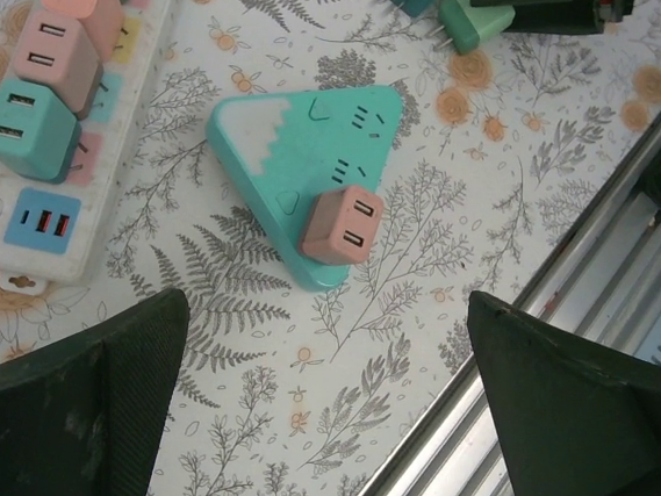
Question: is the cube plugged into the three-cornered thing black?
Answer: no, that cube is pink.

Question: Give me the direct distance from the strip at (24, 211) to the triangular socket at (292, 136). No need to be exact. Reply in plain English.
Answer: Roughly 163 mm.

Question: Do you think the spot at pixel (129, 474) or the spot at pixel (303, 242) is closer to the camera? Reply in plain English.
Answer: Looks like the spot at pixel (129, 474).

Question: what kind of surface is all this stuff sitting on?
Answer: it's a pale surface printed with ferns, leafy sprigs and orange flowers.

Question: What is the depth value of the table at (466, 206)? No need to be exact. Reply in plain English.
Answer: It's about 352 mm away.

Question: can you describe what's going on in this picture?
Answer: a teal triangular power outlet with a white snowcap design sits in the middle with a pink usb cube plugged into it. on the left is a white power strip holding pink and teal cubes, and a green plug is at the top right. dark gripper fingers reach in from the bottom corners, and a ridged metallic rail runs along the right side.

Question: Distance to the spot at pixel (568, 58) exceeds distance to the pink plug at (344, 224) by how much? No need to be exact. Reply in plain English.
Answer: I'd say 158 mm.

